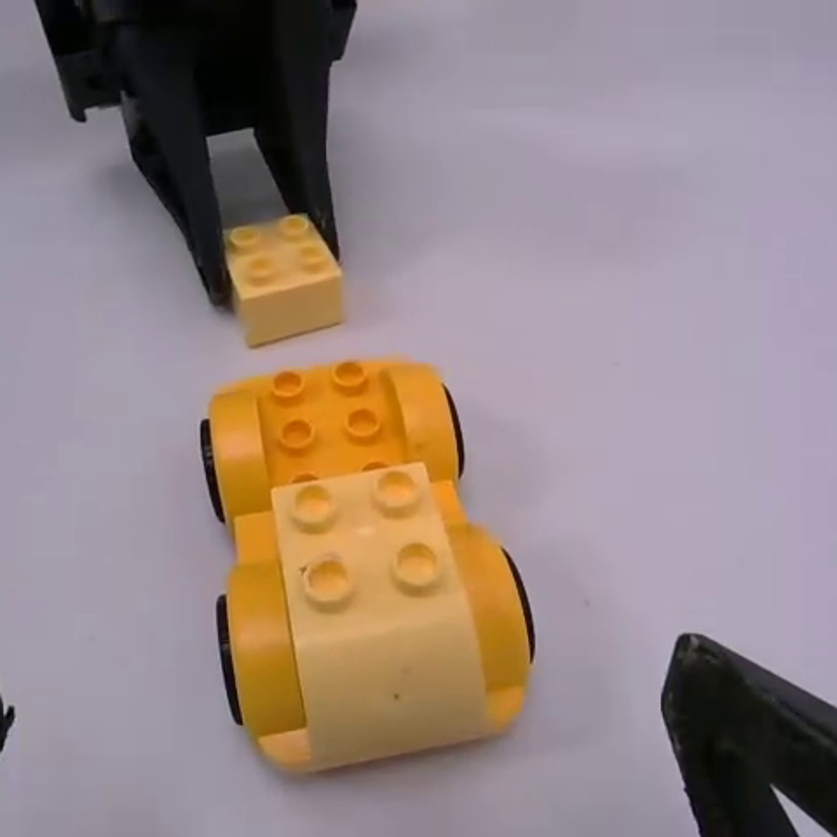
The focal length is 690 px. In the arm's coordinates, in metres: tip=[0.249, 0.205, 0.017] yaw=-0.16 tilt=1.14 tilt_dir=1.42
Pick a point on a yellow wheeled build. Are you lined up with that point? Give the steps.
Yellow wheeled build: at (379, 635)
Where the gripper would land if lowered straight down: (340, 745)
Gap right in the image ≈ 0.008 m
Gap up in the image ≈ 0.014 m
Image right, in the arm's axes = (cos(yaw), sin(yaw)) = (cos(-0.16), sin(-0.16)) = (0.987, -0.159)
Image up, in the arm's axes = (-sin(yaw), cos(yaw)) = (0.159, 0.987)
Move = gap right * image right + gap up * image up = 0.008 * (0.987, -0.159) + 0.014 * (0.159, 0.987) = (0.010, 0.013) m
New position = tip + move = (0.249, 0.205) + (0.010, 0.013) = (0.259, 0.218) m
Distance to move = sqrt(0.010^2 + 0.013^2) = 0.016 m
Lined up (within 0.02 m)? 0.016 < 0.02, so yes
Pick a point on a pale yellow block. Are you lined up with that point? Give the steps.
Pale yellow block: at (285, 271)
Where the gripper would land if lowered straight down: (340, 745)
Gap right in the image ≈ -0.015 m
Gap up in the image ≈ 0.134 m
Image right, in the arm's axes = (cos(yaw), sin(yaw)) = (cos(-0.16), sin(-0.16)) = (0.987, -0.159)
Image up, in the arm's axes = (-sin(yaw), cos(yaw)) = (0.159, 0.987)
Move = gap right * image right + gap up * image up = -0.015 * (0.987, -0.159) + 0.134 * (0.159, 0.987) = (0.007, 0.135) m
New position = tip + move = (0.249, 0.205) + (0.007, 0.135) = (0.256, 0.340) m
Distance to move = sqrt(0.007^2 + 0.135^2) = 0.135 m
Lined up (within 0.02 m)? 0.135 >= 0.02, so no
